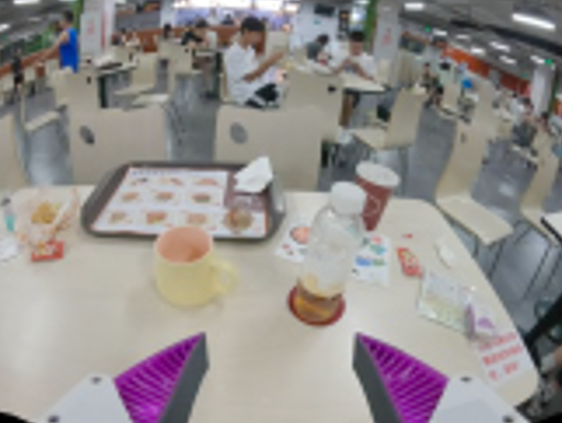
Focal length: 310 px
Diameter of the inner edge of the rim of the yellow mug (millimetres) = 80
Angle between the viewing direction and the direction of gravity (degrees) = 56
